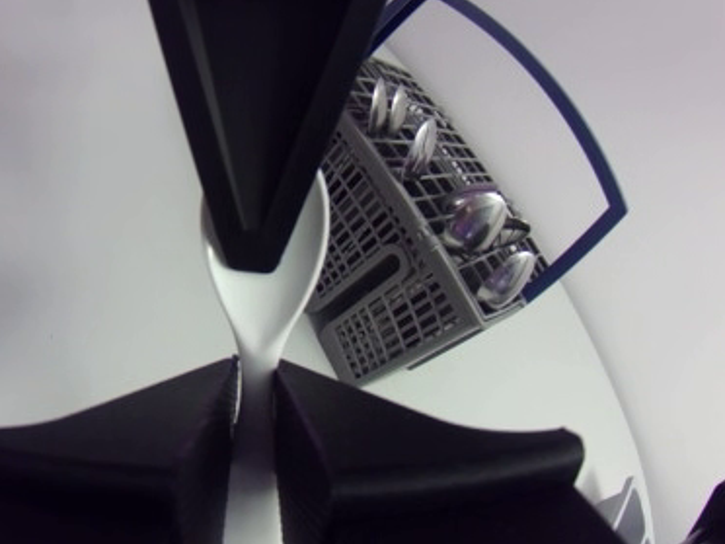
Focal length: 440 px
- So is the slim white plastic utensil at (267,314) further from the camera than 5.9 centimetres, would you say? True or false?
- true
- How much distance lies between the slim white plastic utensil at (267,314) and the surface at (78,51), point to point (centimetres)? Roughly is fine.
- 37 centimetres
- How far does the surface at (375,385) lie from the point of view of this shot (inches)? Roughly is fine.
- 13 inches
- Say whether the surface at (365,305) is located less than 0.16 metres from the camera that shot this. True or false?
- false
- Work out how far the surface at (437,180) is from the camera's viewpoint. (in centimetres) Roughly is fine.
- 29 centimetres
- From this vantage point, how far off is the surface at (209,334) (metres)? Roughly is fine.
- 0.26 metres
